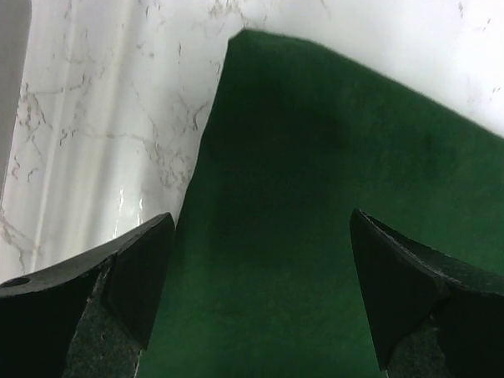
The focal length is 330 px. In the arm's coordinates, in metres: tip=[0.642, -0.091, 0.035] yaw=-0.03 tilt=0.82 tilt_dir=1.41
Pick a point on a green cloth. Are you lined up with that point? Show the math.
Green cloth: at (314, 138)
Where the gripper would land if it went straight down: (257, 215)
Error right in the image ≈ 0.027 m
Error up in the image ≈ 0.038 m
Image right, in the arm's axes = (cos(yaw), sin(yaw)) = (cos(-0.03), sin(-0.03)) = (1.000, -0.030)
Image up, in the arm's axes = (-sin(yaw), cos(yaw)) = (0.030, 1.000)
Move = error right * image right + error up * image up = 0.027 * (1.000, -0.030) + 0.038 * (0.030, 1.000) = (0.028, 0.037) m
Goal = tip + move = (0.642, -0.091) + (0.028, 0.037) = (0.670, -0.054) m
Length of the move = sqrt(0.028^2 + 0.037^2) = 0.046 m
Lined up (within 0.02 m)? 0.046 >= 0.02, so no
